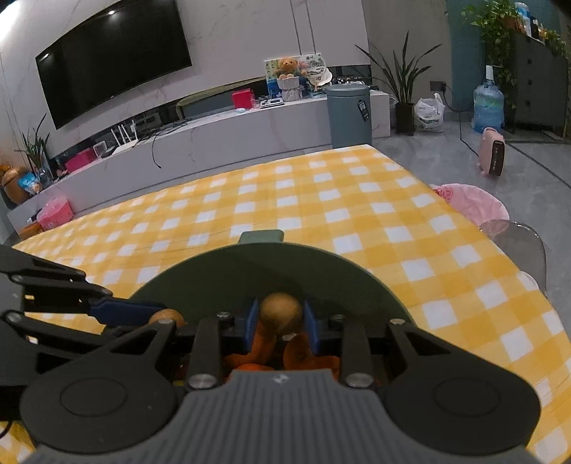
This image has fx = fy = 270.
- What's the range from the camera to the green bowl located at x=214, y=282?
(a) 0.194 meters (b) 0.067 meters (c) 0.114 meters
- (a) 0.194 meters
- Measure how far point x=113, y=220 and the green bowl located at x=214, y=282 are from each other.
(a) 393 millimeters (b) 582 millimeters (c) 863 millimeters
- (a) 393 millimeters
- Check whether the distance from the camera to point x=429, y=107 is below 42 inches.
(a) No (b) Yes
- (a) No
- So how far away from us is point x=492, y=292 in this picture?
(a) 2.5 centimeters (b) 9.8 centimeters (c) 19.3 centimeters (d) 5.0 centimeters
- (c) 19.3 centimeters
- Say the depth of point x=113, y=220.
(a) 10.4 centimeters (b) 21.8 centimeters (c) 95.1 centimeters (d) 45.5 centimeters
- (d) 45.5 centimeters
